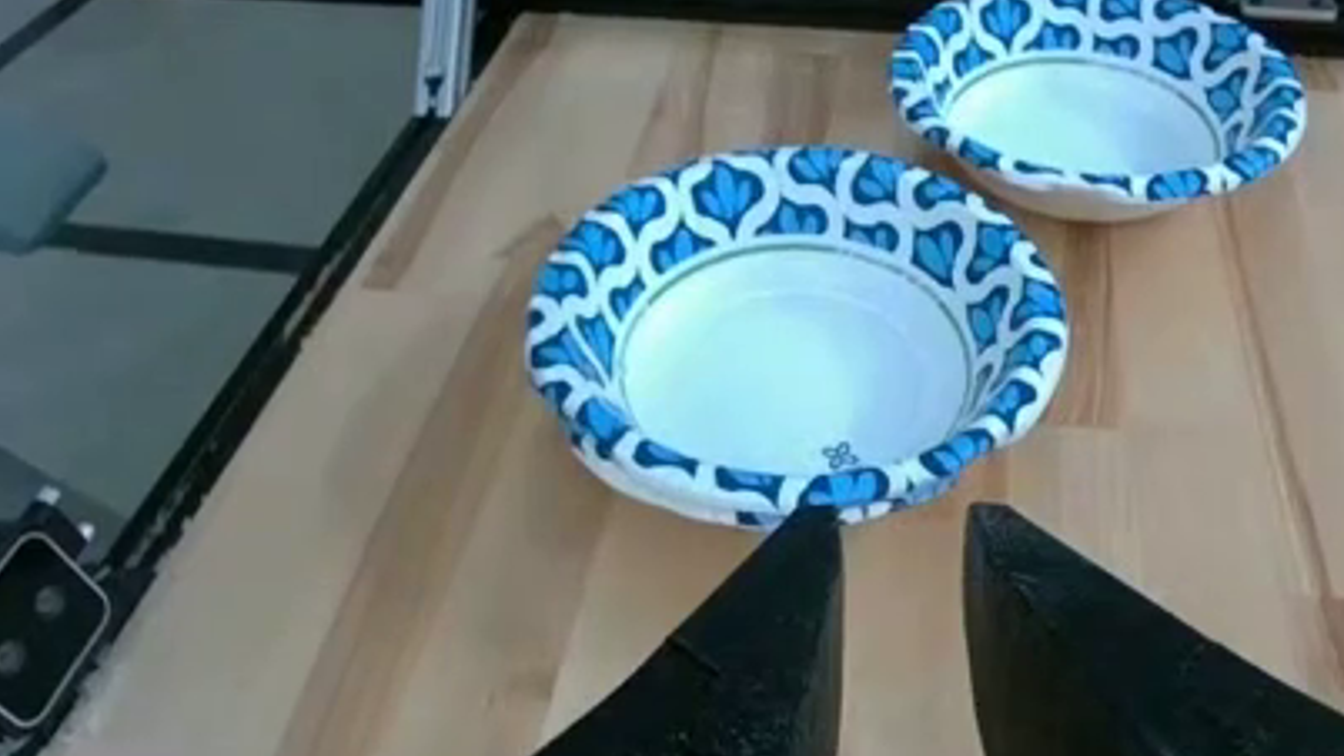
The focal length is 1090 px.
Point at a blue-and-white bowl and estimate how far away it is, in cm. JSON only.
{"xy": [800, 332], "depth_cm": 43.0}
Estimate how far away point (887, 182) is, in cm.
44.2
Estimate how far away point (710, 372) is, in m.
0.415
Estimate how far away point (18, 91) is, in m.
2.195
